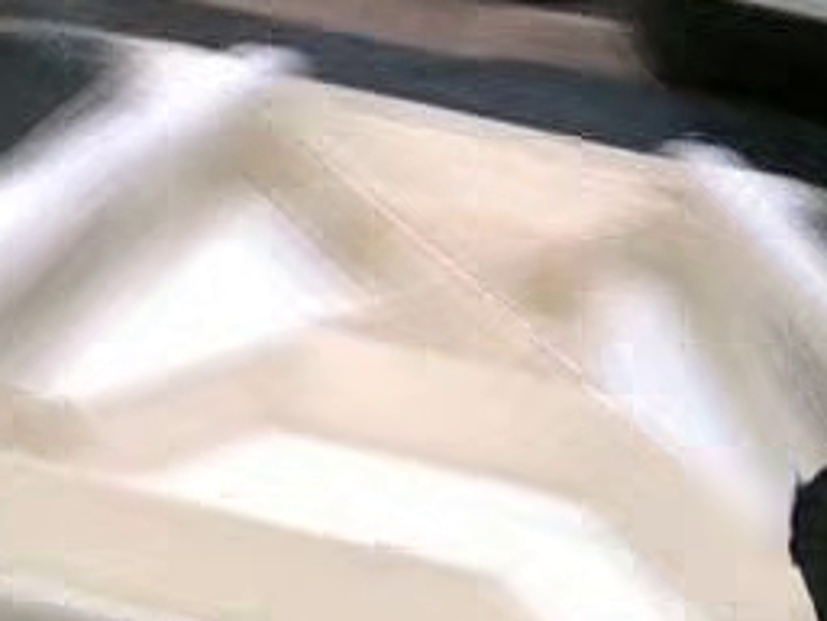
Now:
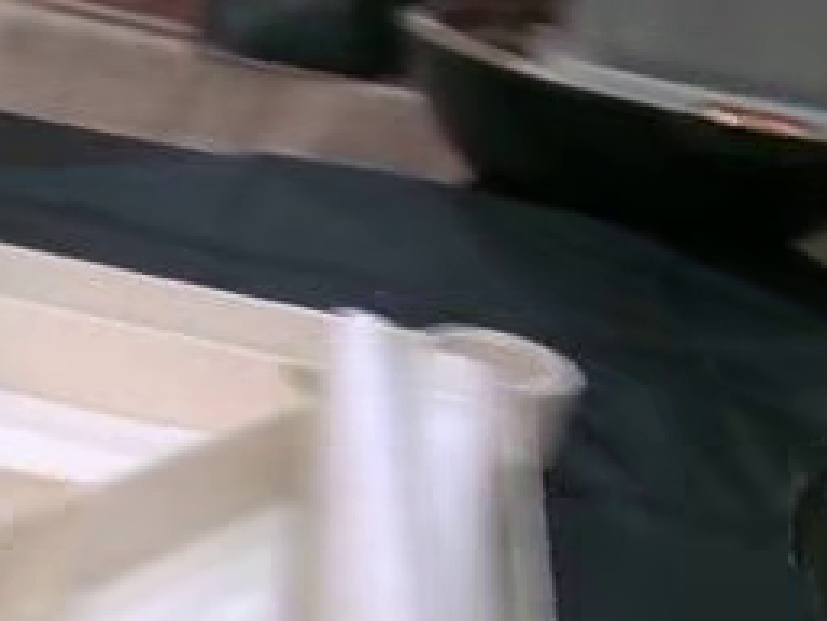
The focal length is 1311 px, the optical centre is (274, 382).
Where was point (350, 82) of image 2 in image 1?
[528, 7]
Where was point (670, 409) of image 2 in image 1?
out of view
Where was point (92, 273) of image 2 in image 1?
[494, 125]
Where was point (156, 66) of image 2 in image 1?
out of view
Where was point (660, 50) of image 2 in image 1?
out of view
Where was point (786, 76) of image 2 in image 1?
out of view
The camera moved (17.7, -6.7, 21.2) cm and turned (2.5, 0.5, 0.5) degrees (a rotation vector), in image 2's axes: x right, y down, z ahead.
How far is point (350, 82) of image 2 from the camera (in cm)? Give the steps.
Same point in image 1: (528, 7)
Lens distortion: small
Corrected for the turn = (528, 7) rotated by (-2.5, -0.5, -0.5) degrees = (510, 67)
Shift in x = 510 − 350 = 160 px
Pixels from centre = 510 − 274 = 236 px
Depth = (focal length × move right − pixels from centre × move ahead) / shift = (1311 × 17.7 − 236 × 21.2) / 160 = (23204.7 − 5003.2) / 160 = 18201.5 / 160 = 113.8 cm
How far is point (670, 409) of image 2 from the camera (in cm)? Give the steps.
Same point in image 1: out of view, so can't triangulate
Depth ≈ 53.9 cm
